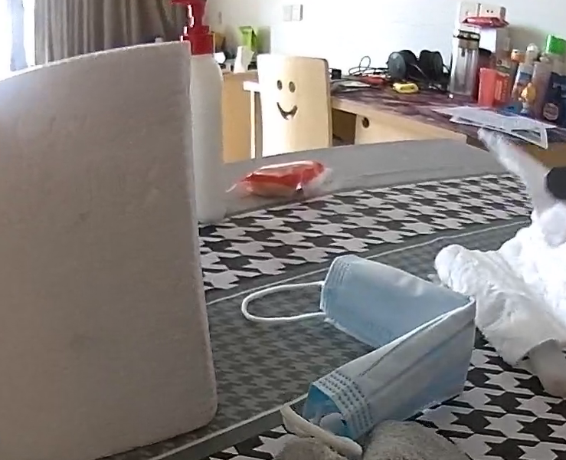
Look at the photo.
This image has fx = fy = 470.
Input: between the spot at (x=466, y=222) and the spot at (x=377, y=87) which is further from camera
Reply in plain English.
Output: The spot at (x=377, y=87) is further.
Input: So how far away from us is the spot at (x=139, y=54) in this picture? (in centimetres) Round it. Reply in plain English.
Output: Around 13 centimetres.
Input: How much more remote from the camera is the spot at (x=190, y=440) than the spot at (x=31, y=403)? (in centimetres) Round it. Reply in plain English.
Output: Just about 3 centimetres.
Input: Estimate the camera's range to the spot at (x=176, y=94). (in centimetres) Round it. Reply in plain English.
Output: Somewhere near 14 centimetres.
Input: Checking: how far is the spot at (x=113, y=97) from my camera right now? (in centimetres) Round it. Reply in plain English.
Output: The spot at (x=113, y=97) sits about 13 centimetres away.
Input: How far would I have to move to get from the spot at (x=31, y=403) to the spot at (x=190, y=440) in a straight line? (in centimetres) Round it. Reply in plain English.
Output: Around 7 centimetres.
